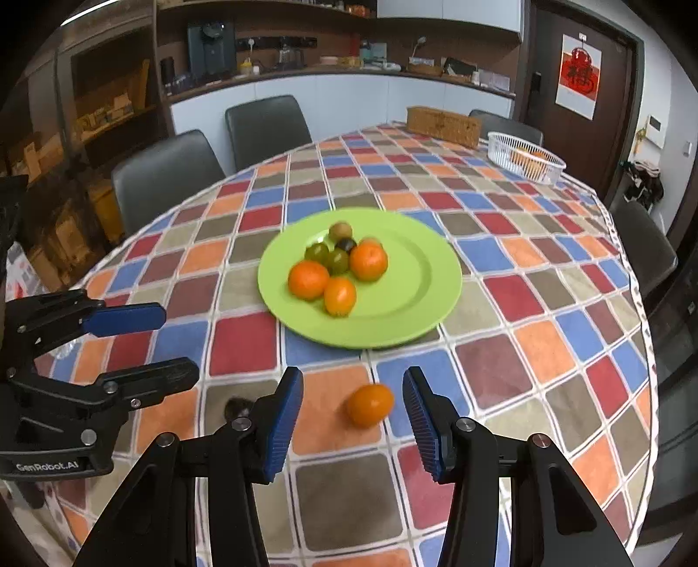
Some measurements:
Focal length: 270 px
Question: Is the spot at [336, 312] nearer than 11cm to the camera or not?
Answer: no

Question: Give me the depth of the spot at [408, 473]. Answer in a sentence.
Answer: The range from the camera to the spot at [408, 473] is 16.3cm.

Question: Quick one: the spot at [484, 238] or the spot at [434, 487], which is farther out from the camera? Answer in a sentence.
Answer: Between the spot at [434, 487] and the spot at [484, 238], the more distant from the lens is the spot at [484, 238].

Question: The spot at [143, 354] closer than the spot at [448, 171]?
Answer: yes

